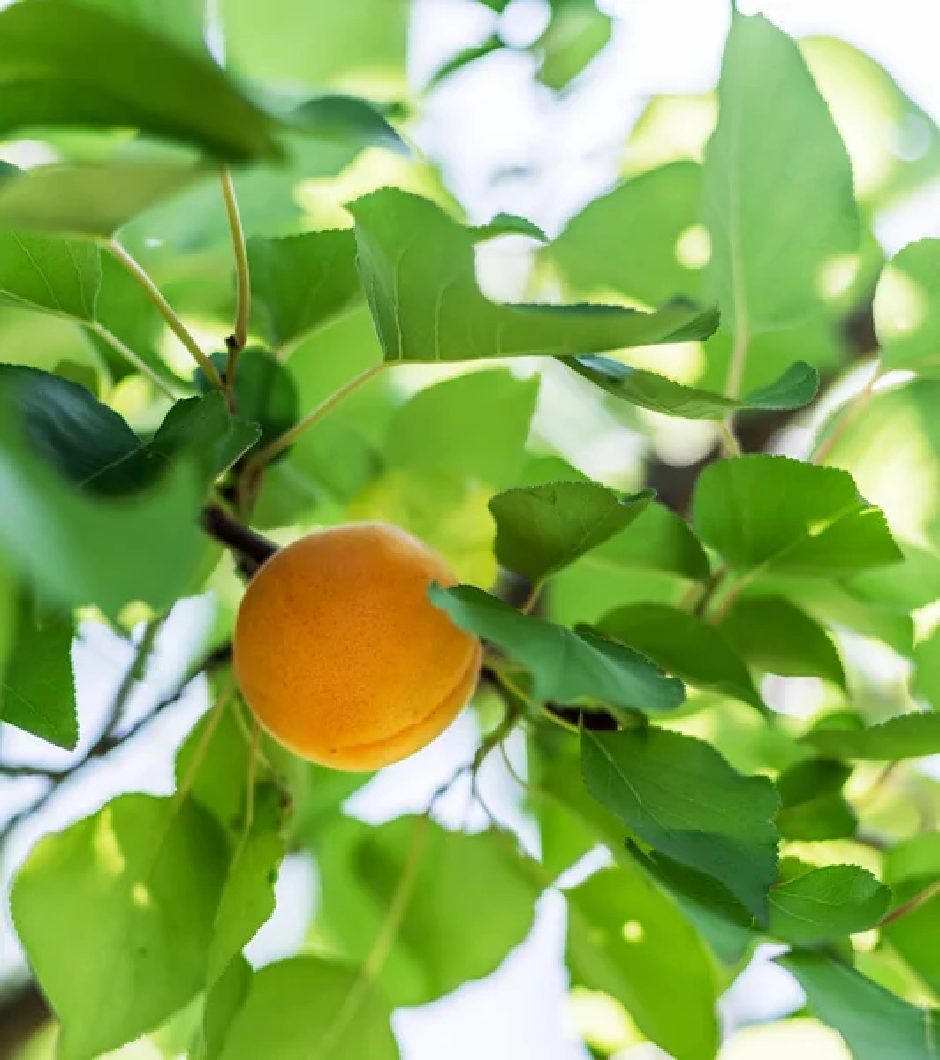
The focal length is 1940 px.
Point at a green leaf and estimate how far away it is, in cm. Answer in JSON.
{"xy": [456, 304], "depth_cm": 33.3}
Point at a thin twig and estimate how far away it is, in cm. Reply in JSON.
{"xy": [239, 285], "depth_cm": 37.4}
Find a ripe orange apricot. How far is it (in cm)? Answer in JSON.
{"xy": [352, 647], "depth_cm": 36.8}
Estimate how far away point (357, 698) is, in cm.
37.1
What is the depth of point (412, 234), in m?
0.329
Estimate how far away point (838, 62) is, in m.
0.482
